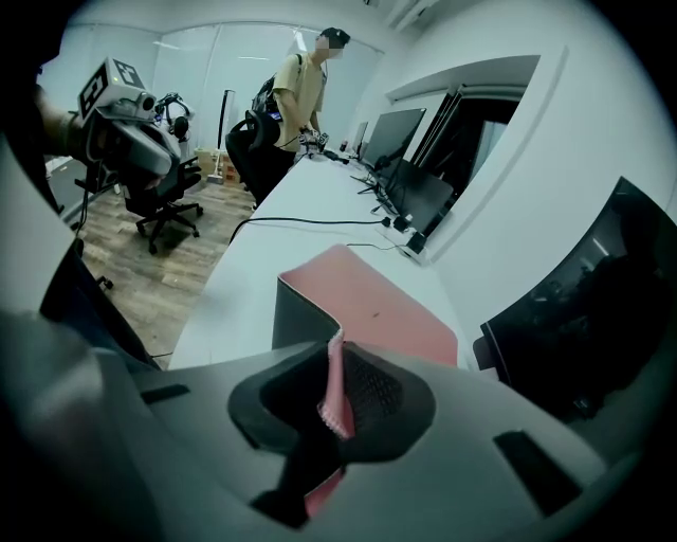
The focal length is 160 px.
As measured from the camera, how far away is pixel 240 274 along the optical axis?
260 mm

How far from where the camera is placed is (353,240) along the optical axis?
0.462 metres

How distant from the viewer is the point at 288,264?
31.7 centimetres

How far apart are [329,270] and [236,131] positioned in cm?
64.0

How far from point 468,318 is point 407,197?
23.57 inches

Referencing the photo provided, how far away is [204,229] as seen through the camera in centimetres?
123.1

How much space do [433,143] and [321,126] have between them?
1.769 metres

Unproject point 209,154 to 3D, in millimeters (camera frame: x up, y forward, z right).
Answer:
(1558, 1595, -1780)

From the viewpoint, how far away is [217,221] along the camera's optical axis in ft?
4.431

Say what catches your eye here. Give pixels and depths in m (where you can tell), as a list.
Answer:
- person (297, 94)
- mat (381, 308): 0.319 m

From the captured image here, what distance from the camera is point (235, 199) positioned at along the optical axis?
1694 mm

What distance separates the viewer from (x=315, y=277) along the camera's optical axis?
31.6 cm

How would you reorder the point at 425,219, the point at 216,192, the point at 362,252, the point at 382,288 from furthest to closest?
the point at 216,192 → the point at 425,219 → the point at 362,252 → the point at 382,288

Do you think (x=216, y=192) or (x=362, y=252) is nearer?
(x=362, y=252)

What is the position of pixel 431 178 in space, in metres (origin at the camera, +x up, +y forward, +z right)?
(0.373, 0.577, 0.397)

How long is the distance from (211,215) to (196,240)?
1.374 feet

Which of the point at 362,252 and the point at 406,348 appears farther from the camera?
the point at 362,252

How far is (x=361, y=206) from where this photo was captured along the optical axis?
2.218ft
